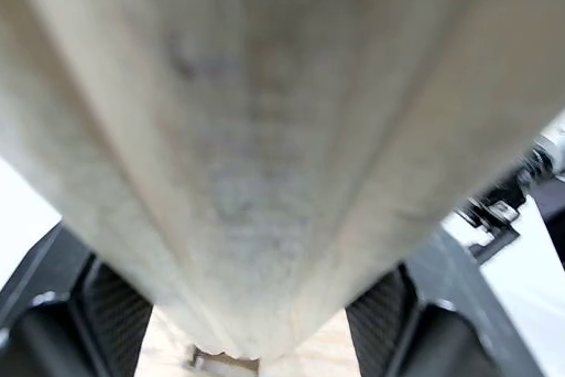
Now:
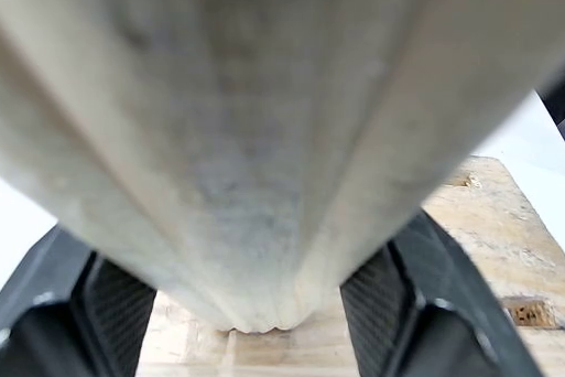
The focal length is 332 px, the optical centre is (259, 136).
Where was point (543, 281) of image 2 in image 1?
out of view
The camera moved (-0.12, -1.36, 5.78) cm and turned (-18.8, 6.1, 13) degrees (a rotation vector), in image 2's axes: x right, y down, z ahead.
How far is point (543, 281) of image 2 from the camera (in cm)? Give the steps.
Same point in image 1: out of view, so can't triangulate
Depth ≈ 12.8 cm
